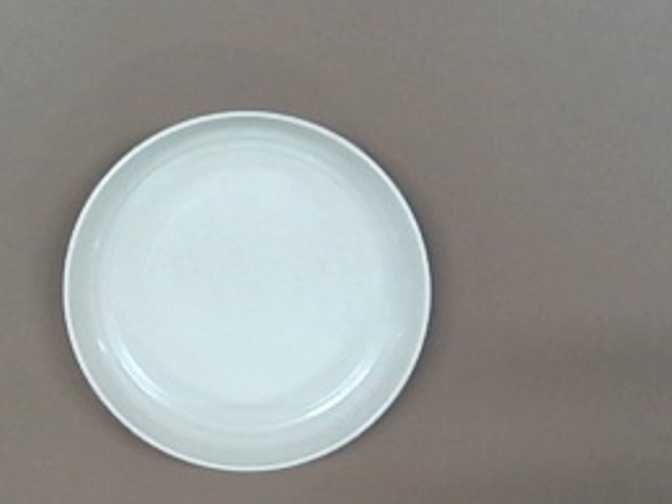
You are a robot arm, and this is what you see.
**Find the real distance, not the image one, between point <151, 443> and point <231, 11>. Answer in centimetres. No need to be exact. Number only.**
24

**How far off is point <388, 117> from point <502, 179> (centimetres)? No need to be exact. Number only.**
7

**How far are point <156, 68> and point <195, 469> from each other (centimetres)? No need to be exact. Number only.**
23

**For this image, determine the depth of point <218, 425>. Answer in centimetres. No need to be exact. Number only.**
57

